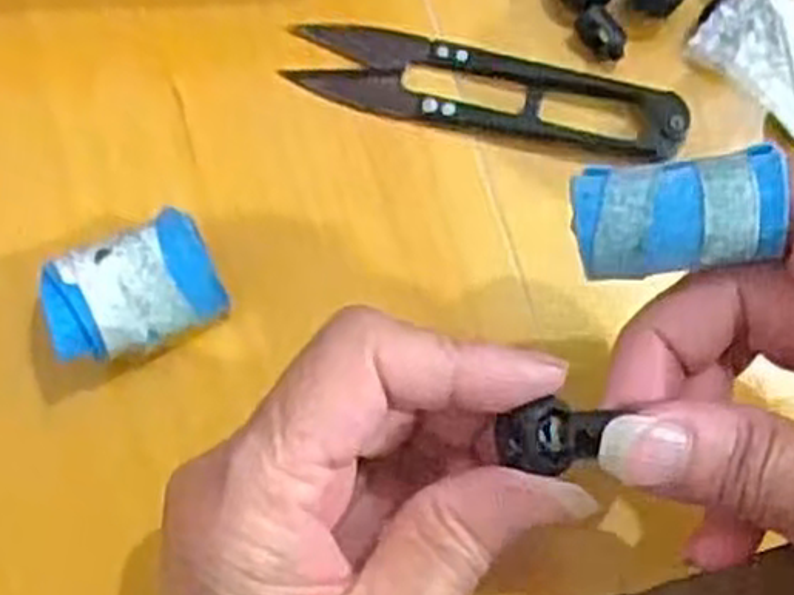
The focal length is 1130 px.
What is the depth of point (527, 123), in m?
0.286
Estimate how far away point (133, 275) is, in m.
0.258
